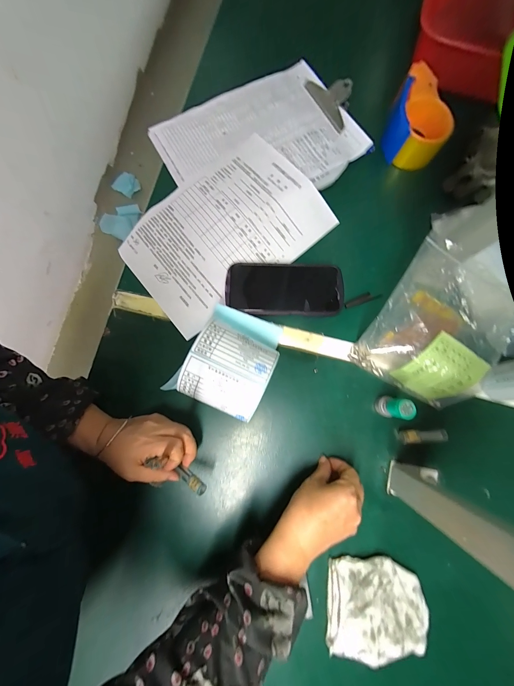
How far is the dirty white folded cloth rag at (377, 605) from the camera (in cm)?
30.2
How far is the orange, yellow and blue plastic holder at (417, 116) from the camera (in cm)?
40.6
